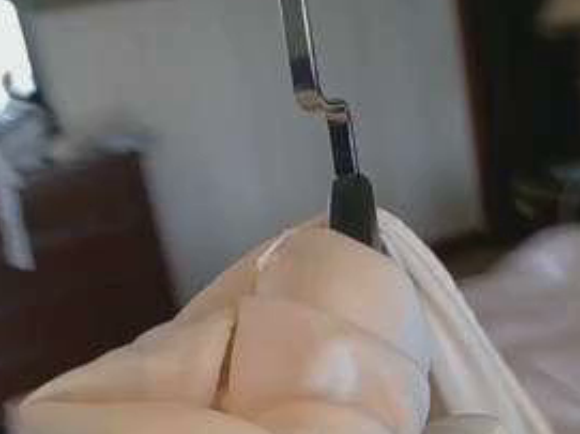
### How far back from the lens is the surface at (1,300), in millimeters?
Depth: 2863 millimeters.

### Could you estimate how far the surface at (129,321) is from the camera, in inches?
Roughly 120.0 inches from the viewpoint.

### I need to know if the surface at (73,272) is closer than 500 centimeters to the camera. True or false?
true

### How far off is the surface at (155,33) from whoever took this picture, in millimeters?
The camera is 3423 millimeters from the surface at (155,33).

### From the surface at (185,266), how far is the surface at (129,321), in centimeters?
I'd say 59.3 centimeters.

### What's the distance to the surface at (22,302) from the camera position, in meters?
Approximately 2.890 meters.

